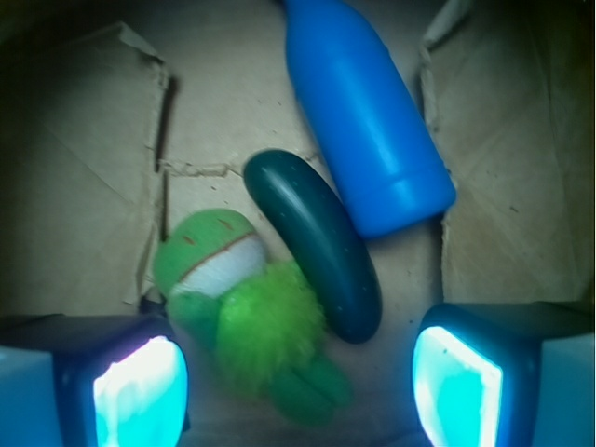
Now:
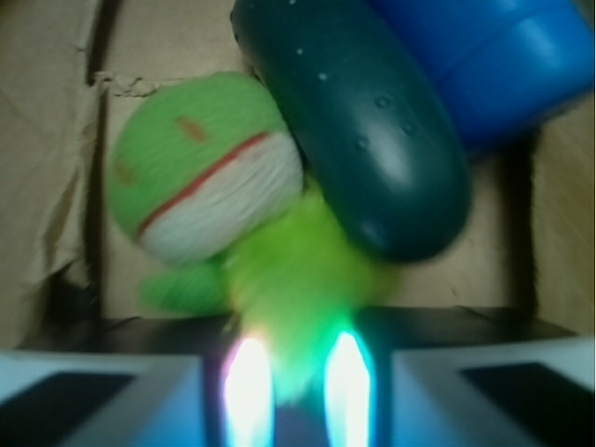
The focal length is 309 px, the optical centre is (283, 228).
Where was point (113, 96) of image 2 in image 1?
[171, 176]
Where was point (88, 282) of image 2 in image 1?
[161, 300]
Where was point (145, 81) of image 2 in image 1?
[192, 166]
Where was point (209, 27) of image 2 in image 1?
[234, 128]
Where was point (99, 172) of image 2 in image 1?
[165, 228]
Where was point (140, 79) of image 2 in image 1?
[188, 164]
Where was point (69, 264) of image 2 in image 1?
[150, 290]
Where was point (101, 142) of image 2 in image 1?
[165, 208]
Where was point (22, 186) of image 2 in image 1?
[112, 236]
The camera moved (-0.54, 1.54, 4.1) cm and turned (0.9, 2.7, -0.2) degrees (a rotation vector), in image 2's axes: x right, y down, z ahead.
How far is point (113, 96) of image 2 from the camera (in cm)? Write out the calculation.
In image 1: (171, 176)
Lens distortion: too large to triangulate
Depth by eye ≈ 7.6 cm
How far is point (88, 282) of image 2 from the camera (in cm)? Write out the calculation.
In image 1: (161, 300)
Lens distortion: too large to triangulate
Depth by eye ≈ 6.8 cm
